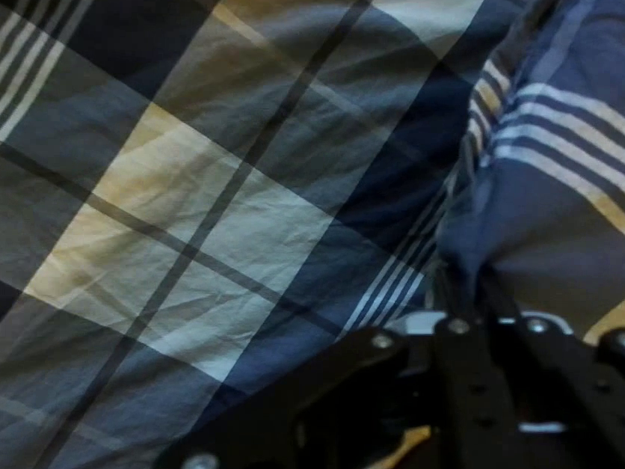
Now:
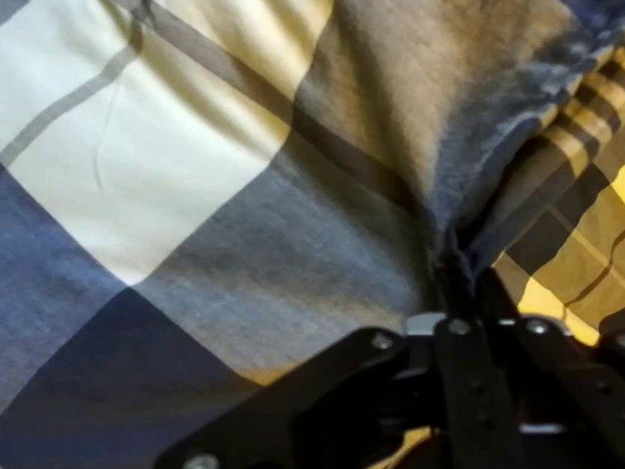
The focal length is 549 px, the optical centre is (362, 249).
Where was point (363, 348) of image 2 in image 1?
on the gripper
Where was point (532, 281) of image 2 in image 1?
out of view
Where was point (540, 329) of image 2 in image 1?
on the gripper
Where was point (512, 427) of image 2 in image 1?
on the gripper
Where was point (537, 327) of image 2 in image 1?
on the gripper
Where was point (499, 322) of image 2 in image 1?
on the gripper
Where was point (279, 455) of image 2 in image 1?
on the gripper
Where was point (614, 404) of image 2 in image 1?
on the gripper
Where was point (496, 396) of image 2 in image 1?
on the gripper
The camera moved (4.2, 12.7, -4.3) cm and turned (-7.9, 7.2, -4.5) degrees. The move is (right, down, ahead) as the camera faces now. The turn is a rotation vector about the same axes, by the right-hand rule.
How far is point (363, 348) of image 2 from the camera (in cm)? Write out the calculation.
Match in image 1: it moves with the camera, so can't triangulate
Depth ≈ 11.7 cm
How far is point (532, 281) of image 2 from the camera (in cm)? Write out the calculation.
Match in image 1: out of view, so can't triangulate
Depth ≈ 70.0 cm
